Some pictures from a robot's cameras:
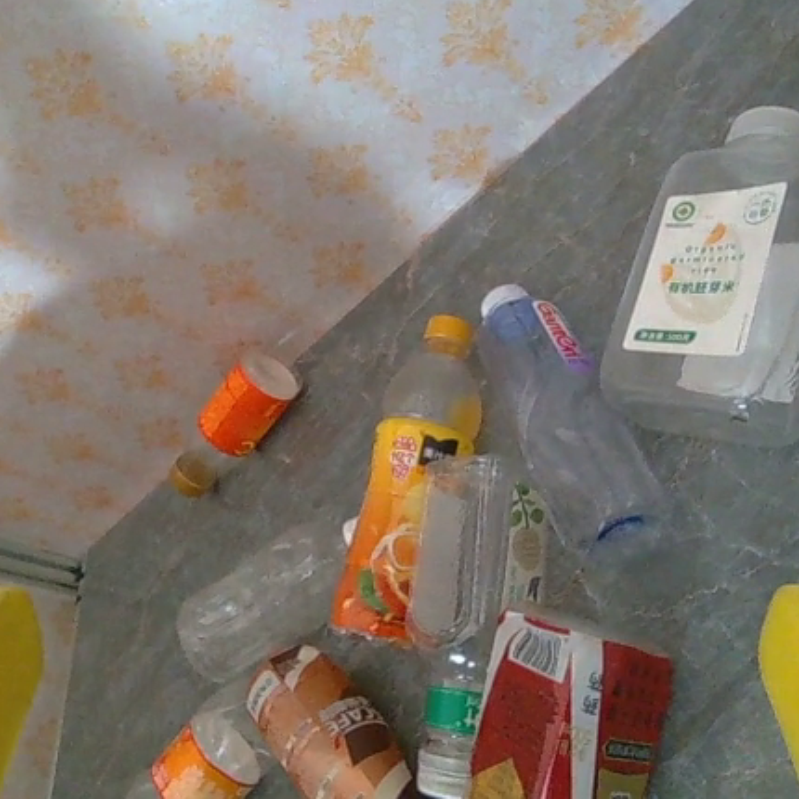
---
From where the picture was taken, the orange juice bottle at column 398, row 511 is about 42 cm away.
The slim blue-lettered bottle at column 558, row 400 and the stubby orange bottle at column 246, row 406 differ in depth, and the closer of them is the slim blue-lettered bottle.
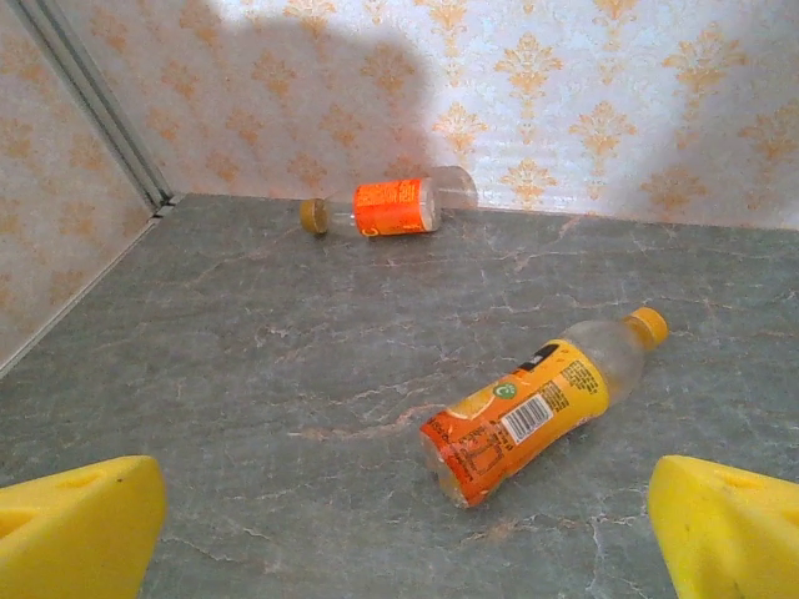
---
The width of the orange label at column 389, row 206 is 7 cm.
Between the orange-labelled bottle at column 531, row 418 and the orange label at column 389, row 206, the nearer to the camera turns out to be the orange-labelled bottle.
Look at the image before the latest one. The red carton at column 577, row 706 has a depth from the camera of 28 cm.
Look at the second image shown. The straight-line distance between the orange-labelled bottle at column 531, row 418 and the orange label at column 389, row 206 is 28 cm.
